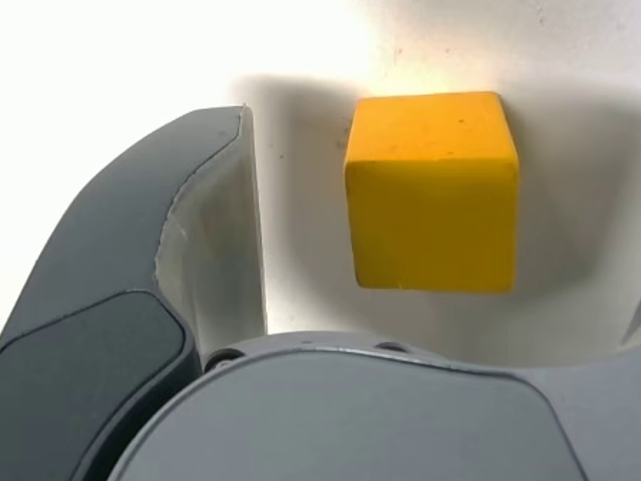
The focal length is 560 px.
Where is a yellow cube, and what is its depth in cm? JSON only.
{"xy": [432, 189], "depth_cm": 13.2}
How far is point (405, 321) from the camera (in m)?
0.208
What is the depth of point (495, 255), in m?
0.136
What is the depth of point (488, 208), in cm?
13.0
